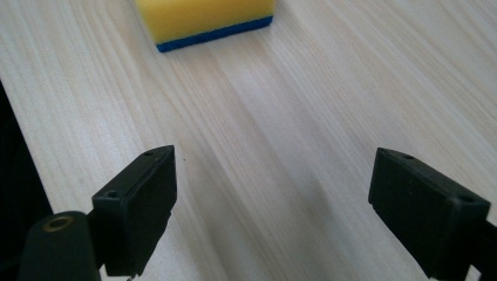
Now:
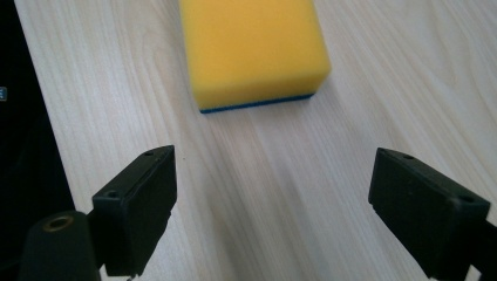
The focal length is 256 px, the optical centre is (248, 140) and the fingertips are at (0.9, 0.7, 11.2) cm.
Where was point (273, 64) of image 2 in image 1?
out of view
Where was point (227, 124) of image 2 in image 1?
[192, 67]
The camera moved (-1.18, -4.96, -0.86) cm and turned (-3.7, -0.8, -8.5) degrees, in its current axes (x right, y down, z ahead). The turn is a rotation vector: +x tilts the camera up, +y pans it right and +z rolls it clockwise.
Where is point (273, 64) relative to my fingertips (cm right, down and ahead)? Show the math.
Same point in image 1: out of view, so can't triangulate
Depth ≈ 12.4 cm
Right of the camera = (x − centre x) × depth / focal length = (273 − 248) × 12.4 / 256 = 1.2 cm
Down from the camera = (y − centre y) × depth / focal length = (64 − 140) × 12.4 / 256 = -3.7 cm
Offset = (right, down, depth) − fingertips = (1.2, -3.7, 12.4) − (0.9, 0.7, 11.2) = (0.3, -4.4, 1.2) cm
Between the fingers? no
